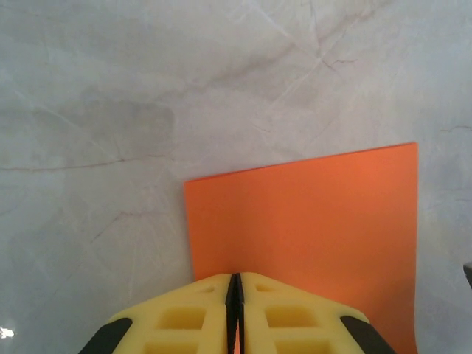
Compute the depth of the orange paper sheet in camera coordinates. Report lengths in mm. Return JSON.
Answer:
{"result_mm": 106}
